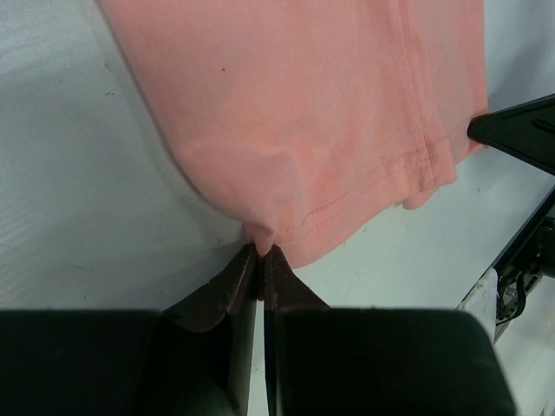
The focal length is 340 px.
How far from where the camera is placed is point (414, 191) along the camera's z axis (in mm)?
199

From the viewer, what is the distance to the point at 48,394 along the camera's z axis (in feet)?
0.097

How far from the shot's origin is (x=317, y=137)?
14.8 centimetres

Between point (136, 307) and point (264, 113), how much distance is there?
0.285 feet

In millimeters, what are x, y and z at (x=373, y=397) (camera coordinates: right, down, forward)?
(9, 17, 31)

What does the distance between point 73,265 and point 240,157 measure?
0.067 meters

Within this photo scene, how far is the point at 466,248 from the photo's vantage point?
28.1 centimetres

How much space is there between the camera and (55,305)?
10.7cm

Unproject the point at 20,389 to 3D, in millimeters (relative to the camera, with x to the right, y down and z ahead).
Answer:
(-23, 16, 30)

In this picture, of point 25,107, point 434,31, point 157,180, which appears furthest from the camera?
point 434,31

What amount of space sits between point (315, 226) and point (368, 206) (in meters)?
0.039

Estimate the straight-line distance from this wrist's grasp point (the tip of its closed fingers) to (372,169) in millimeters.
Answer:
74

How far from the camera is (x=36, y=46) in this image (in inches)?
3.56

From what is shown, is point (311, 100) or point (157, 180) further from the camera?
point (311, 100)

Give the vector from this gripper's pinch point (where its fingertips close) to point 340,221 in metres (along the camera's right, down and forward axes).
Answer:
(0.039, -0.013, 0.019)

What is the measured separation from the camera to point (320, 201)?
0.158 meters

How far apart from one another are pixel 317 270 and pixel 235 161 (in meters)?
0.081

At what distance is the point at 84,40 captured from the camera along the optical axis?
0.096m

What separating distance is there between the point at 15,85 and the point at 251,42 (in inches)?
2.89

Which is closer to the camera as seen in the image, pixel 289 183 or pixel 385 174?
pixel 289 183

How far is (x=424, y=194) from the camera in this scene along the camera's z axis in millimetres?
208

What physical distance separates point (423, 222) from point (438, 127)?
6.6 cm

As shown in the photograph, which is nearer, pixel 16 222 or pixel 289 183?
pixel 16 222

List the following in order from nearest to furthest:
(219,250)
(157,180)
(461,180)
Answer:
(157,180) → (219,250) → (461,180)

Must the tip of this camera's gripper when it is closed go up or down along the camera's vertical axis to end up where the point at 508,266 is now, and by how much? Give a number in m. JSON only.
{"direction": "down", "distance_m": 0.036}

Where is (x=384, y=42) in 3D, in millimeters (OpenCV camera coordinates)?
(53, -81, 160)

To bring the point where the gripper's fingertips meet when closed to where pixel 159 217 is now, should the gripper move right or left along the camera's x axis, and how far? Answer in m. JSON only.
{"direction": "left", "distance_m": 0.036}
